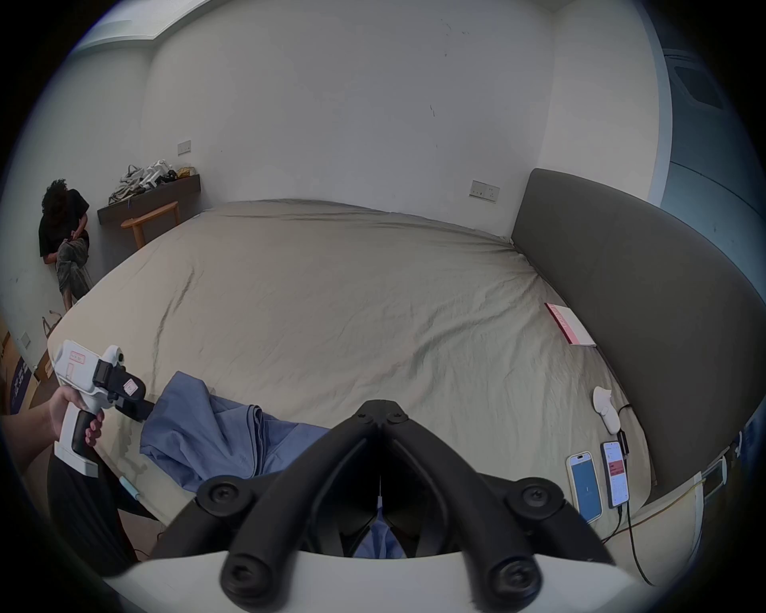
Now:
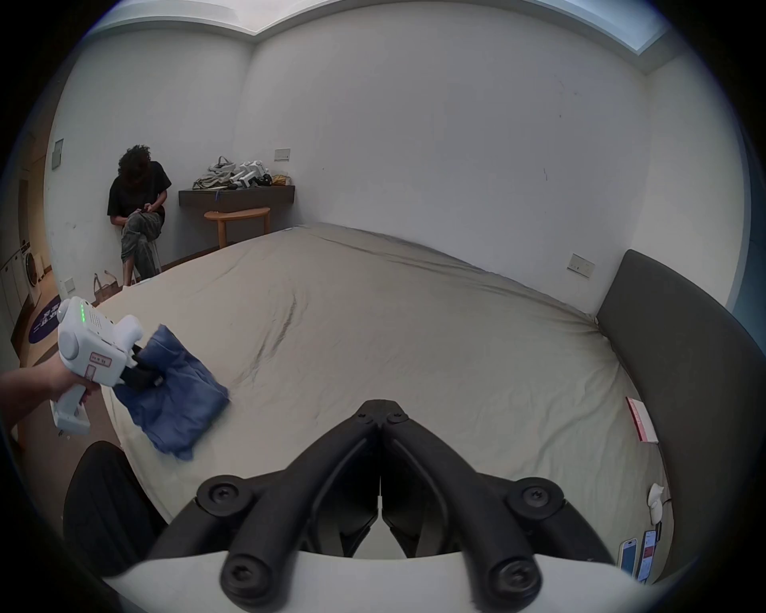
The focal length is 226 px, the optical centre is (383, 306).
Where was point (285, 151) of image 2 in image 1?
[186, 143]
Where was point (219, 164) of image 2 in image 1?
[129, 173]
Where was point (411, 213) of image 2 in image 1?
[306, 173]
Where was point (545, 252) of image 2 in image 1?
[443, 184]
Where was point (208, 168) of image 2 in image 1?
[120, 180]
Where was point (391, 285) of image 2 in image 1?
[280, 239]
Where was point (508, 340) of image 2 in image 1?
[394, 263]
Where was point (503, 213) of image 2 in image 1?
[394, 154]
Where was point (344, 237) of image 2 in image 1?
[246, 210]
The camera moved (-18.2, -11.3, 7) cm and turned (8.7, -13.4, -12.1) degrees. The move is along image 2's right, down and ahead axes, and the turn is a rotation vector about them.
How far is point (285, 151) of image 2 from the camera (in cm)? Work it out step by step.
Match in image 1: (186, 143)
Lens distortion: too large to triangulate
Depth ≈ 139.7 cm
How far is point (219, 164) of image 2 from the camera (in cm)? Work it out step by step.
Match in image 1: (129, 173)
Lens distortion: too large to triangulate
Depth ≈ 137.6 cm
